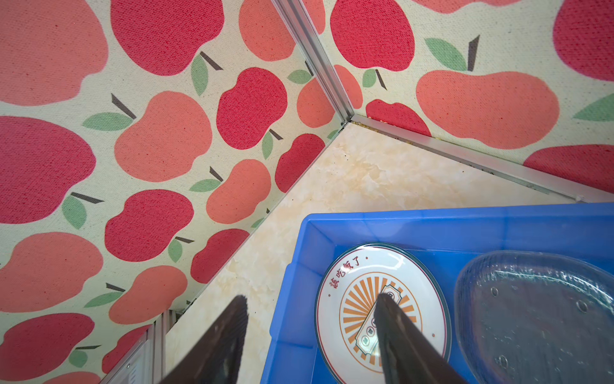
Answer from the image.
> Operator question: is the blue plastic bin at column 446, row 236 on the right of the gripper? Yes or no?
yes
> would 9.5 cm of forward travel leave the gripper short of the blue plastic bin
Yes or no?
yes
